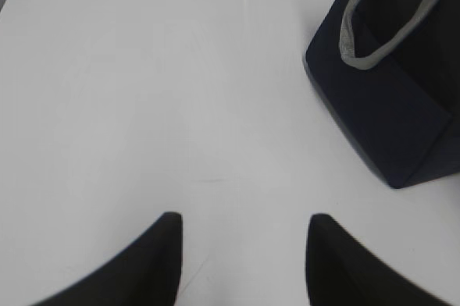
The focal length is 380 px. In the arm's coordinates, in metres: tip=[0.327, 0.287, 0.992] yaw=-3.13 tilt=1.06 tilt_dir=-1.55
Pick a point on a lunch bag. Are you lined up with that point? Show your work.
Lunch bag: at (404, 90)
Going straight down, the gripper lands: below the picture
Error right in the picture ≈ 0.153 m
Error up in the picture ≈ 0.228 m
Picture right, in the arm's axes = (cos(yaw), sin(yaw)) = (cos(-3.13), sin(-3.13)) = (-1.000, -0.012)
Picture up, in the arm's axes = (-sin(yaw), cos(yaw)) = (0.012, -1.000)
Move = error right × picture right + error up × picture up = 0.153 × (-1.000, -0.012) + 0.228 × (0.012, -1.000) = (-0.150, -0.230) m
New position = tip + move = (0.327, 0.287) + (-0.150, -0.230) = (0.177, 0.057) m
Distance to move = √((-0.150)² + (-0.230)²) = 0.275 m
Lined up (within 0.02 m)? 0.275 ≥ 0.02, so no
